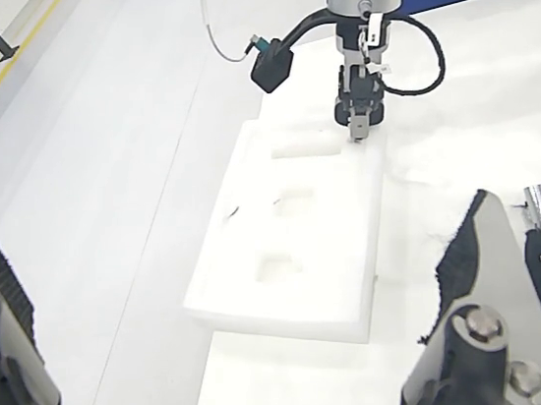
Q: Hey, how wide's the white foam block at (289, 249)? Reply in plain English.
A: The true width of the white foam block at (289, 249) is 204 millimetres.
